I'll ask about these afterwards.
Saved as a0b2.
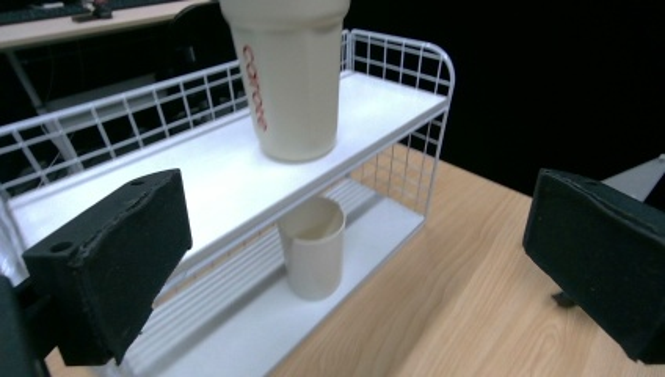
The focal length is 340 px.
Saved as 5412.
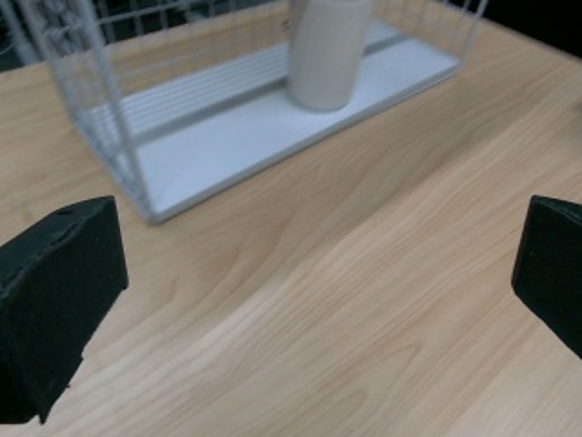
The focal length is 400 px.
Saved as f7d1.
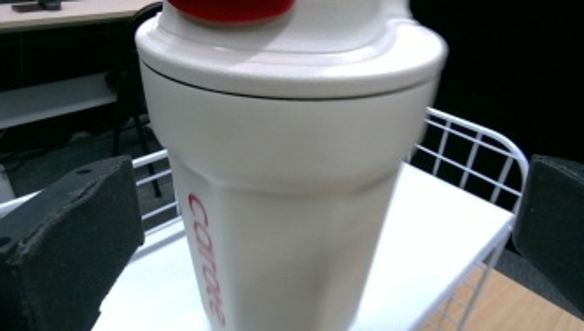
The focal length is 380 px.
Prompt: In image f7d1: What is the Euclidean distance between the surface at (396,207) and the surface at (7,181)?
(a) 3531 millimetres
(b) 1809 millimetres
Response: b

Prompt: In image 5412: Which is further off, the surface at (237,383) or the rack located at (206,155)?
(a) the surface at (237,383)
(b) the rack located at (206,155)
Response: b

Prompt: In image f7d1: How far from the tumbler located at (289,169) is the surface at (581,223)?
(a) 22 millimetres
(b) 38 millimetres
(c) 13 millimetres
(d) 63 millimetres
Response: d

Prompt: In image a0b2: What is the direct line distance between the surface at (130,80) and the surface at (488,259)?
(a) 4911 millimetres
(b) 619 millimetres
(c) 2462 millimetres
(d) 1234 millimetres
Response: c

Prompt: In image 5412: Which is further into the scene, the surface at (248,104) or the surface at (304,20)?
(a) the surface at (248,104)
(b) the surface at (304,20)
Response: a

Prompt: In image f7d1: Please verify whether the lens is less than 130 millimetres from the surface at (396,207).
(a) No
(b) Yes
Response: a

